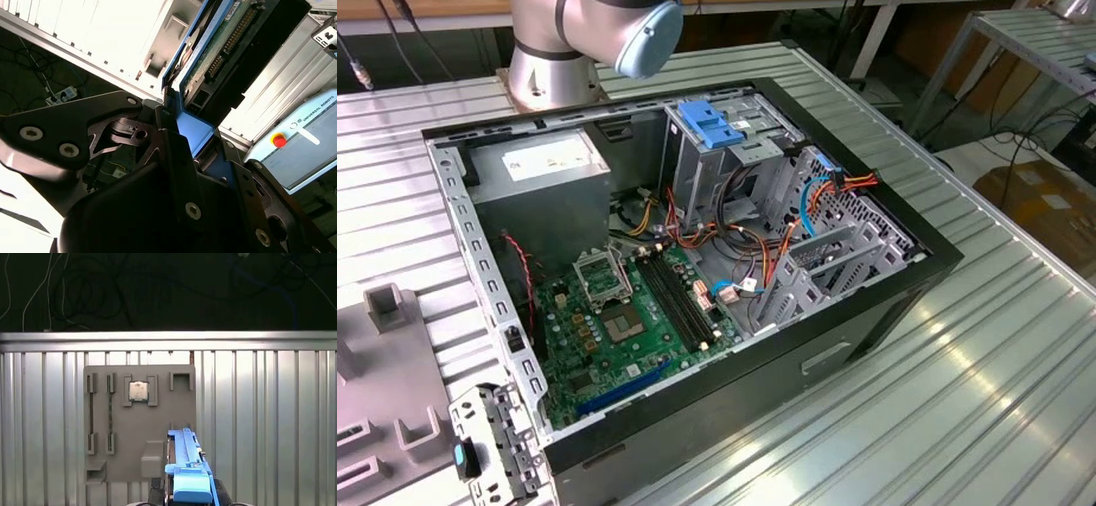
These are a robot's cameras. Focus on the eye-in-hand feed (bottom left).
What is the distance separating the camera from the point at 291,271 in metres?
1.325

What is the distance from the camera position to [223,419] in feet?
1.620

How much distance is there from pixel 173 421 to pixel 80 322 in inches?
40.50

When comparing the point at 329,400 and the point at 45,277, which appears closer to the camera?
the point at 329,400

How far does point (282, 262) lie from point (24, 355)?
4.256 feet

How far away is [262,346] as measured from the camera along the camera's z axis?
0.496 meters

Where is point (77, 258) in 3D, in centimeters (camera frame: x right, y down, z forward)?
(-45.2, -60.4, 133.5)

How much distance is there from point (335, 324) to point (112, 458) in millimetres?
1340

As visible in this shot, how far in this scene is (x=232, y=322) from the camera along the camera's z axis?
133.3cm

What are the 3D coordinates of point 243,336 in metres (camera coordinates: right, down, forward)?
(0.140, -0.080, 0.495)

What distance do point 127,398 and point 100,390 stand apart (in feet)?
0.166

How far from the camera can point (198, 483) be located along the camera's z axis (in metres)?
0.123

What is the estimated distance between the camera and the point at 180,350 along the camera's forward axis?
1.632ft

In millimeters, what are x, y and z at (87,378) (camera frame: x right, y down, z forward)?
(-143, -2, 468)

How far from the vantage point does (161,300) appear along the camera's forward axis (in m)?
1.330

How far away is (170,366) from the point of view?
488mm

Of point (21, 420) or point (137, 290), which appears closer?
point (21, 420)

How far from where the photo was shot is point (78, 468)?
0.495 m

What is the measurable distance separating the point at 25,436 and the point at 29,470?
0.209 ft

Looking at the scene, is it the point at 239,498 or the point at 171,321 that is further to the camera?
the point at 171,321

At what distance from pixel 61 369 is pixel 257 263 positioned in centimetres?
119.0
